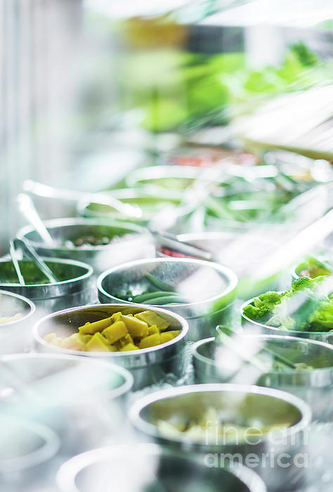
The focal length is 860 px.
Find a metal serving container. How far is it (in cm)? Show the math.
Location: (133, 360)
Endpoints: (37, 322), (183, 358)
Size in the image = sqrt((183 - 37)^2 + (358 - 322)^2) = 150 px
Real size ≈ 14.1 cm
Distance from the camera = focal length * real size / size in the image = 860 * 14.1 / 150 = 80.8 cm
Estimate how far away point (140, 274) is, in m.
1.041
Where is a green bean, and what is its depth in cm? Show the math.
Location: (150, 295)
Endpoints: (133, 299), (173, 292)
Size in the image = sqrt((173 - 133)^2 + (299 - 292)^2) = 41 px
Real size ≈ 4.7 cm
Distance from the camera = focal length * real size / size in the image = 860 * 4.7 / 41 = 98.6 cm
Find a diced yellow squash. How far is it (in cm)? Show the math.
Location: (152, 319)
Endpoints: (134, 314), (168, 325)
Size in the image = sqrt((168 - 134)^2 + (325 - 314)^2) = 36 px
Real size ≈ 3.6 cm
Distance from the camera = focal length * real size / size in the image = 860 * 3.6 / 36 = 86.0 cm
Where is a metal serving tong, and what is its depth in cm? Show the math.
Location: (179, 244)
Endpoints: (147, 228), (213, 259)
Size in the image = sqrt((213 - 147)^2 + (259 - 228)^2) = 73 px
Real size ≈ 9.4 cm
Distance from the camera = focal length * real size / size in the image = 860 * 9.4 / 73 = 110.7 cm
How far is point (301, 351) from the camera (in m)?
0.839
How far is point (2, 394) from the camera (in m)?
0.744
